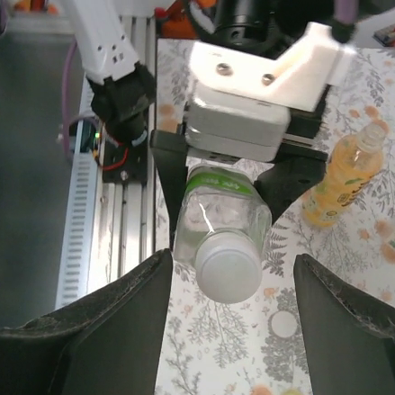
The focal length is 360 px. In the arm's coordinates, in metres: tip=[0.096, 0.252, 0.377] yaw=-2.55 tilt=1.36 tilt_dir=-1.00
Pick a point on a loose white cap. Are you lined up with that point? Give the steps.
Loose white cap: at (282, 324)
Going straight down, the gripper lands at: (227, 274)
Error right in the image ≈ 0.114 m
Error up in the image ≈ 0.045 m (measured parallel to the ground, though from here the point appears below the landing spot)
Image right, in the arm's axes = (cos(yaw), sin(yaw)) = (cos(-2.55), sin(-2.55)) = (-0.830, -0.558)
Image up, in the arm's axes = (-sin(yaw), cos(yaw)) = (0.558, -0.830)
Move = error right * image right + error up * image up = 0.114 * (-0.830, -0.558) + 0.045 * (0.558, -0.830) = (-0.070, -0.101) m
New position = tip + move = (0.096, 0.252) + (-0.070, -0.101) = (0.026, 0.151) m
Distance to move = sqrt((-0.070)^2 + (-0.101)^2) = 0.123 m
Lined up (within 0.02 m)? 0.123 >= 0.02, so no
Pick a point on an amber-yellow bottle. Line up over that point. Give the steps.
Amber-yellow bottle: at (344, 177)
Going straight down, the gripper lands at: (227, 274)
Error right in the image ≈ 0.162 m
Error up in the image ≈ 0.196 m
Image right, in the arm's axes = (cos(yaw), sin(yaw)) = (cos(-2.55), sin(-2.55)) = (-0.830, -0.558)
Image up, in the arm's axes = (-sin(yaw), cos(yaw)) = (0.558, -0.830)
Move = error right * image right + error up * image up = 0.162 * (-0.830, -0.558) + 0.196 * (0.558, -0.830) = (-0.025, -0.253) m
New position = tip + move = (0.096, 0.252) + (-0.025, -0.253) = (0.071, -0.001) m
Distance to move = sqrt((-0.025)^2 + (-0.253)^2) = 0.254 m
Lined up before the move (within 0.02 m)? 0.254 >= 0.02, so no
